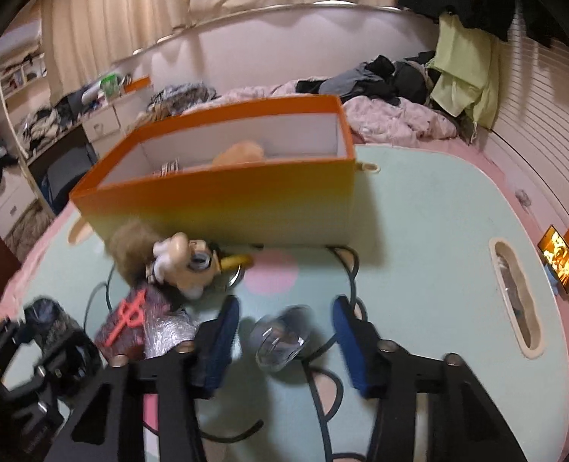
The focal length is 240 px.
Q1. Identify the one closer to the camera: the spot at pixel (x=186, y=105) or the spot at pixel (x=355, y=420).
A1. The spot at pixel (x=355, y=420).

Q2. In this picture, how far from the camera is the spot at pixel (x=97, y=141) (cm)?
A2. 108.4 centimetres.

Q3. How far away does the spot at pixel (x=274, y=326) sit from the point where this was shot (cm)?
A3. 9.7 centimetres.

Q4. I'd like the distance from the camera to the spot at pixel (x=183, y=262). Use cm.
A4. 11.4 centimetres.

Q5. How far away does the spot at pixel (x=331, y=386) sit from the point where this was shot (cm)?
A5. 9.3 centimetres.

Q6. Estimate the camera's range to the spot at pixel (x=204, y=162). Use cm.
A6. 24.1 centimetres.

